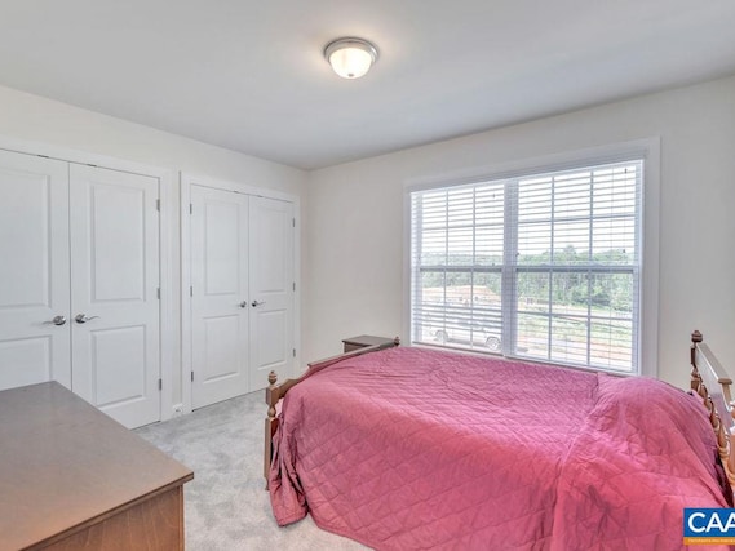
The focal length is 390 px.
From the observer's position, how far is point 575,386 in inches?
86.1

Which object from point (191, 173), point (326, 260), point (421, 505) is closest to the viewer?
point (421, 505)

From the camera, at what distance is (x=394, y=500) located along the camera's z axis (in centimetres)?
170

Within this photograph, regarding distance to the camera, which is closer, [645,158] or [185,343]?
[645,158]

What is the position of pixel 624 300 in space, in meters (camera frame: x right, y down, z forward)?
(1.78, 0.17, 2.72)

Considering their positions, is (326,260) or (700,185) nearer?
(700,185)

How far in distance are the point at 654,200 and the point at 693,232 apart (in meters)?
0.30

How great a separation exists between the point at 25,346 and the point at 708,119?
15.3 feet

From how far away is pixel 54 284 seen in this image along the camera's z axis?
269 cm

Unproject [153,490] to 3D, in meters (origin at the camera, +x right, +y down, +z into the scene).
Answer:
(-0.51, 0.51, 0.90)

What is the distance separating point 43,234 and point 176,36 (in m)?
1.73

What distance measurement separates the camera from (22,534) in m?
0.75

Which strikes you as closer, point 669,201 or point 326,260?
point 669,201

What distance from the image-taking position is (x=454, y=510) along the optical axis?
5.04ft

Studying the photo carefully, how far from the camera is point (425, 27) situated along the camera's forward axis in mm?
1880

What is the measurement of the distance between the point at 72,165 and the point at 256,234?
5.46 ft

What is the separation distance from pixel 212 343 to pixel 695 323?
3.78 meters

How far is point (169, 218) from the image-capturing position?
334 centimetres

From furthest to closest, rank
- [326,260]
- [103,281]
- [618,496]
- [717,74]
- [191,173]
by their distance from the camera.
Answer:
[326,260] > [191,173] > [103,281] > [717,74] > [618,496]

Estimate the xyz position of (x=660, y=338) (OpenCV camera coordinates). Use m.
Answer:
(1.93, 0.42, 2.59)

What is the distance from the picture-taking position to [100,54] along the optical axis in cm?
209

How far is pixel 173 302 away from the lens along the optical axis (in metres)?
3.38

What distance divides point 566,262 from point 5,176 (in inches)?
155
